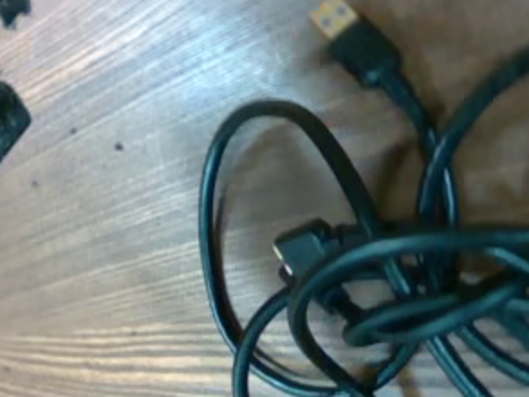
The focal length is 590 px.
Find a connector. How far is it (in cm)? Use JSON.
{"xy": [361, 49], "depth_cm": 17.8}
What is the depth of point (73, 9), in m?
0.266
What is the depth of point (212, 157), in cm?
22.8
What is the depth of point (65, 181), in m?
0.294
